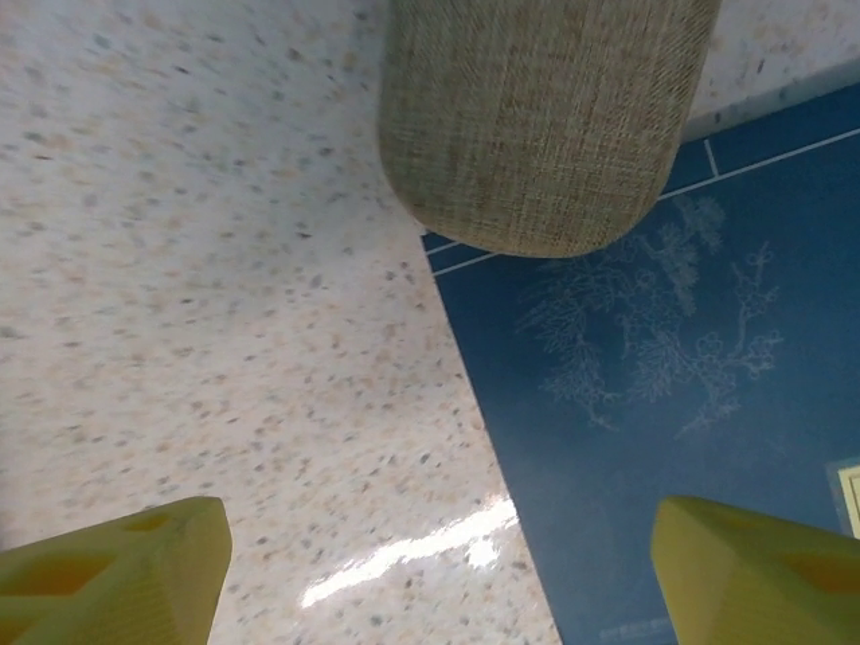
**am i left of the pencil case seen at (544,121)
1) Yes
2) No**
1)

**How far do I need to slide sideways to line up with the book?
1) 59 millimeters right
2) 59 millimeters left**
1)

**Give the up/down error between the gripper's forward axis and the pencil case, measured in the wrist camera view.
1) 63 millimeters down
2) 63 millimeters up**
2)

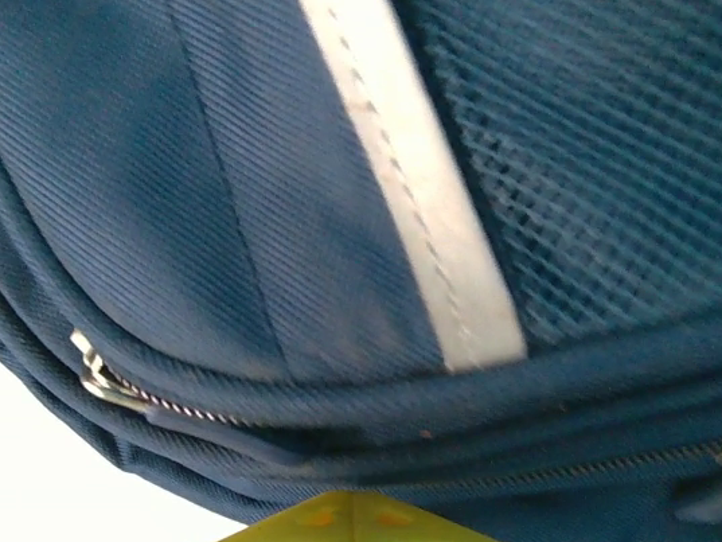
**am i left of the backpack seen at (250,198)
1) Yes
2) No**
2)

**Give the up/down error between the gripper's forward axis and the backpack seen at (250,198), measured in the wrist camera view.
1) 56 millimeters down
2) 56 millimeters up**
2)

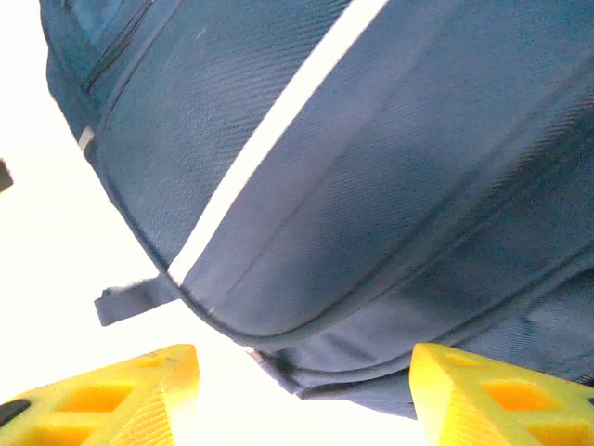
**am i left of the backpack seen at (371,167)
1) No
2) Yes**
2)

**Give the up/down error between the gripper's forward axis and the backpack seen at (371,167), measured in the wrist camera view.
1) 40 millimeters up
2) 40 millimeters down**
1)

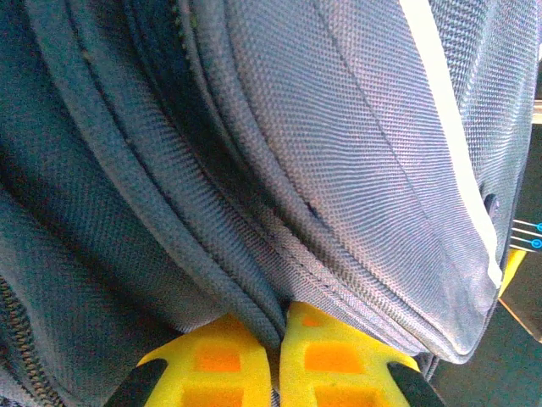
**am i left of the backpack seen at (339,127)
1) Yes
2) No**
1)

**Give the up/down error between the gripper's forward axis and the backpack seen at (339,127), measured in the wrist camera view.
1) 54 millimeters up
2) 54 millimeters down**
1)

